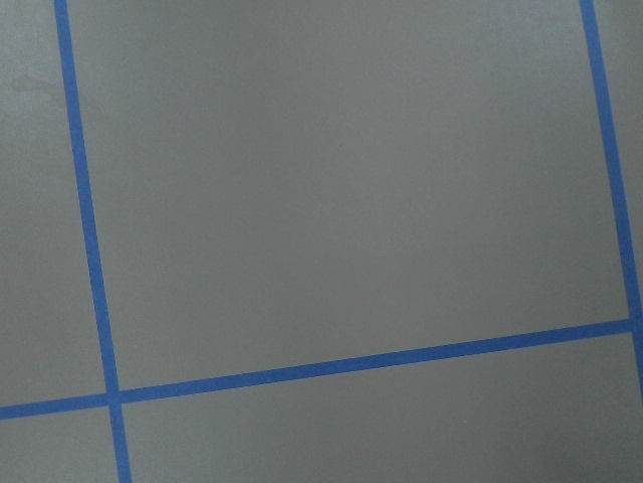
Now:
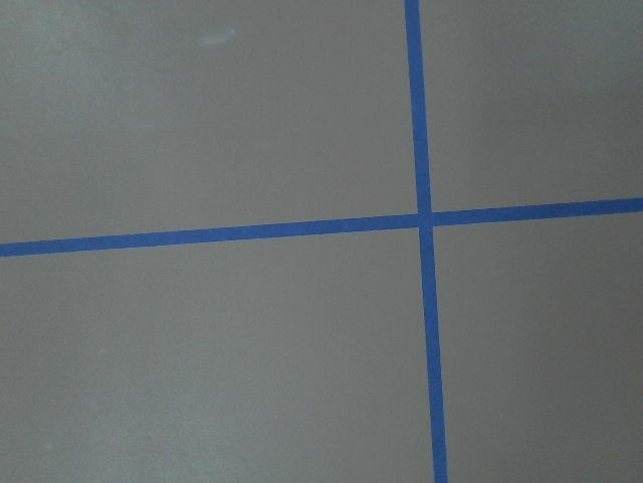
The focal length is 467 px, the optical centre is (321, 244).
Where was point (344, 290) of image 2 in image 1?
[49, 467]
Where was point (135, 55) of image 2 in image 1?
out of view
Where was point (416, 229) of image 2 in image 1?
[106, 407]
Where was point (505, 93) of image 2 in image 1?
[178, 276]
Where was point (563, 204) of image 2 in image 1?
[240, 374]
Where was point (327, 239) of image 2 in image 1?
[30, 420]
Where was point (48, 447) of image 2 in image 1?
out of view
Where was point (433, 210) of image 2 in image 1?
[120, 389]
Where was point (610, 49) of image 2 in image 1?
[267, 232]
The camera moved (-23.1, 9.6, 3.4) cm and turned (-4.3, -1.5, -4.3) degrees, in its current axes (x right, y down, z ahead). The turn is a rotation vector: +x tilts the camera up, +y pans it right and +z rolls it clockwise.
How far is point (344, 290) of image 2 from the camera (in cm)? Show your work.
Same point in image 1: (49, 467)
Lens distortion: small
Corrected for the turn = (49, 467) rotated by (4.3, 1.5, 4.3) degrees = (59, 403)
Parallax in x = 59 - 344 = -285 px
Pixels from centre = 59 - 321 = -262 px
Depth = (focal length * move right - pixels from centre * move ahead) / parallax = (467 * (-23.1) - (-262) * 3.4) / (-285) = (-10787.7 - (-890.8)) / (-285) = -9896.9 / (-285) = 34.7 cm
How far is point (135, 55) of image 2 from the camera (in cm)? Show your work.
Same point in image 1: out of view, so can't triangulate
Estimated depth ~ 34.4 cm
